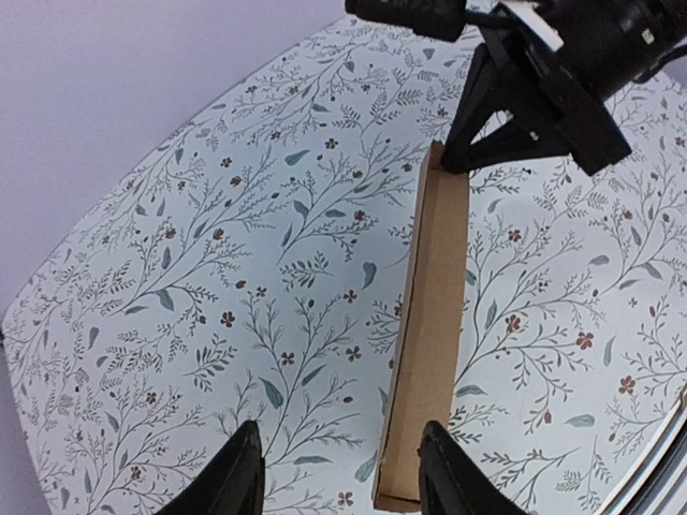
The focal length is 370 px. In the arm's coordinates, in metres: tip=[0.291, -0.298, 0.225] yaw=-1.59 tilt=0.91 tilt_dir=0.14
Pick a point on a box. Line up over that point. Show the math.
Box: pixel (421, 392)
Going straight down, the gripper lands at: (392, 426)
Offset right in the image ~ 0.024 m
Offset up in the image ~ 0.019 m
Image right, in the arm's axes = (cos(yaw), sin(yaw)) = (cos(-1.59), sin(-1.59)) = (-0.019, -1.000)
Image up, in the arm's axes = (-sin(yaw), cos(yaw)) = (1.000, -0.019)
Move = offset right * image right + offset up * image up = 0.024 * (-0.019, -1.000) + 0.019 * (1.000, -0.019) = (0.019, -0.024) m
Goal = tip + move = (0.291, -0.298) + (0.019, -0.024) = (0.310, -0.322) m
Length of the move = sqrt(0.019**2 + (-0.024)**2) = 0.031 m
Lined up already (within 0.02 m)? 0.031 >= 0.02, so no
